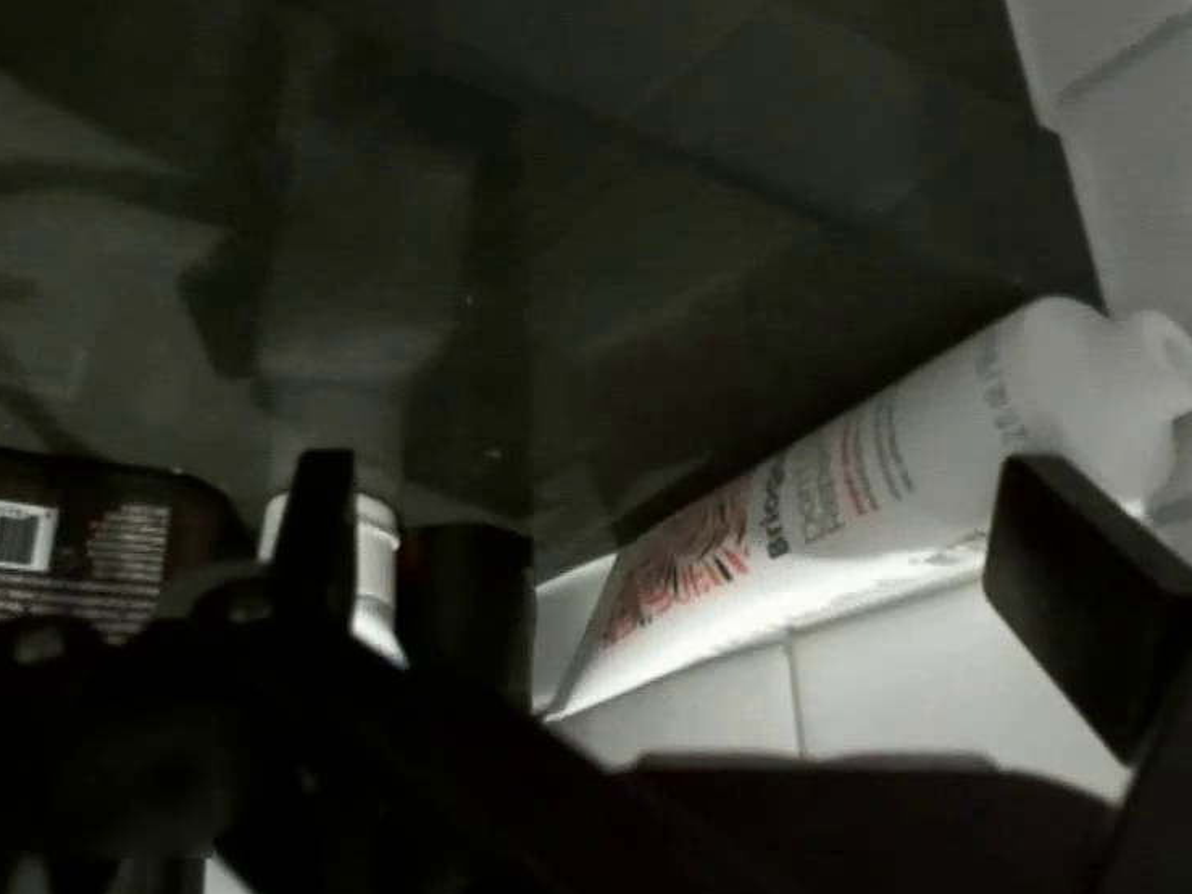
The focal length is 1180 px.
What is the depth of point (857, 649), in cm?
20.5
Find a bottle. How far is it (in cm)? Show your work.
Pixel: (847, 528)
Endpoints: (834, 421), (903, 596)
Size in pixels = √((903 - 834)² + (596 - 421)²) = 188 px
Physical size ≈ 2.9 cm
Depth = focal length · physical size / size in pixels = 1180 · 2.9 / 188 = 18.2 cm
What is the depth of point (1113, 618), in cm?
13.1
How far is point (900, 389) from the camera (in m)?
0.178
